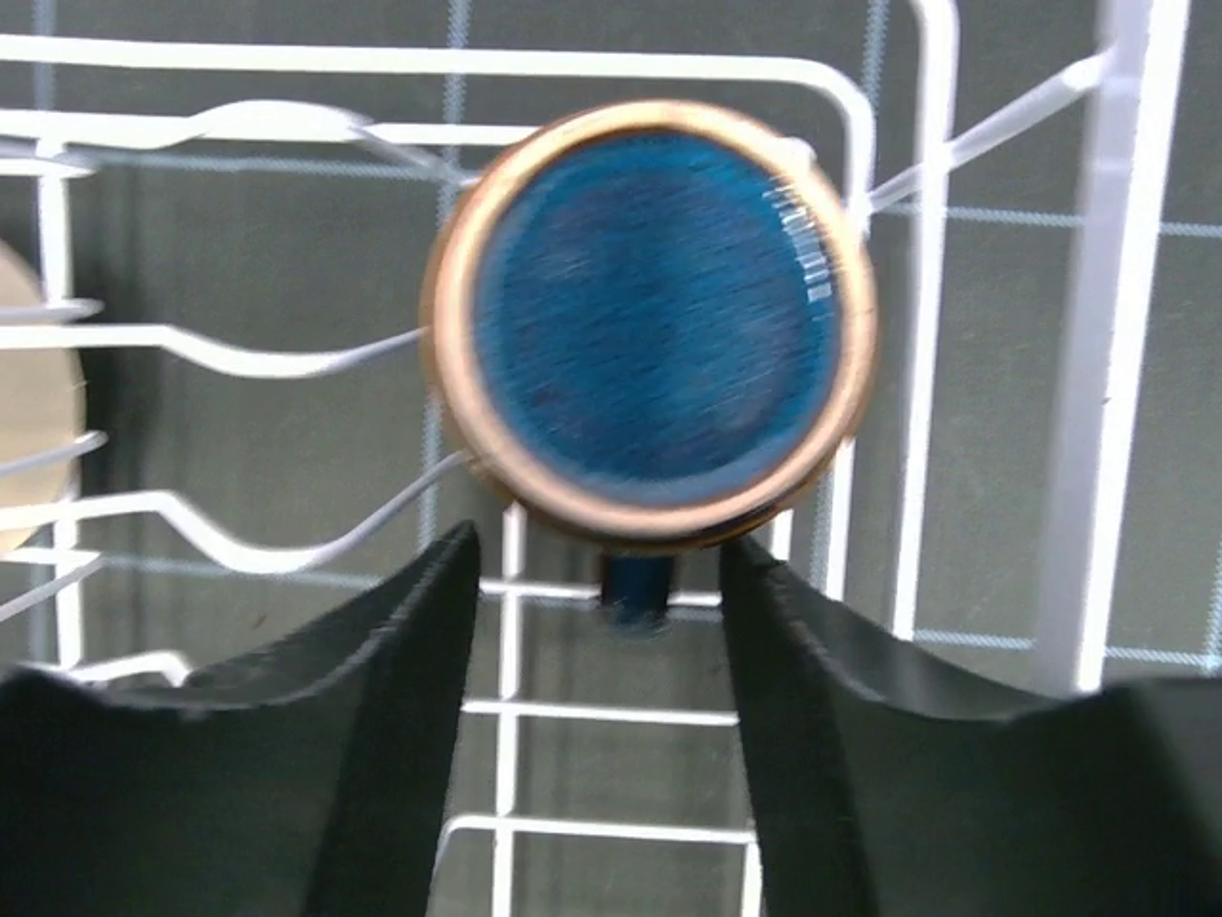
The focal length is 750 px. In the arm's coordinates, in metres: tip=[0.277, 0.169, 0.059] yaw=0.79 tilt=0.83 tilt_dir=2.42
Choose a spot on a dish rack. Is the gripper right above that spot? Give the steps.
Dish rack: pixel (44, 144)
Spot straight below the gripper: (615, 518)
Offset right in the picture ≈ -0.151 m
Offset up in the picture ≈ 0.098 m
Picture right, in the arm's axes = (cos(yaw), sin(yaw)) = (cos(0.79), sin(0.79)) = (0.704, 0.710)
Picture up, in the arm's axes = (-sin(yaw), cos(yaw)) = (-0.710, 0.704)
Move = offset right × picture right + offset up × picture up = -0.151 × (0.704, 0.710) + 0.098 × (-0.710, 0.704) = (-0.176, -0.038) m
New position = tip + move = (0.277, 0.169) + (-0.176, -0.038) = (0.101, 0.131) m
Length of the move = √((-0.176)² + (-0.038)²) = 0.180 m
Lined up (within 0.02 m)? 0.180 ≥ 0.02, so no
